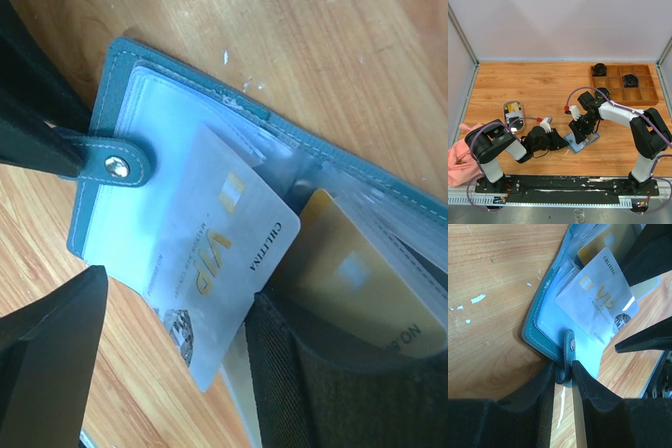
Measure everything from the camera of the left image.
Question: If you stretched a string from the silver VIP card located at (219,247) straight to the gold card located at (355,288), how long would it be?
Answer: About 4.2 cm

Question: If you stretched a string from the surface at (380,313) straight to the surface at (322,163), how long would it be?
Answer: About 4.7 cm

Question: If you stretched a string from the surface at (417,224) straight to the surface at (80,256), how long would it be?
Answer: About 13.7 cm

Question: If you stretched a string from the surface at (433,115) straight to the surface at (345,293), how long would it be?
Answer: About 5.5 cm

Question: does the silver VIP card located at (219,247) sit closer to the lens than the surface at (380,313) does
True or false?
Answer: False

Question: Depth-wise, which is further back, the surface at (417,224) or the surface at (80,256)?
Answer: The surface at (80,256)

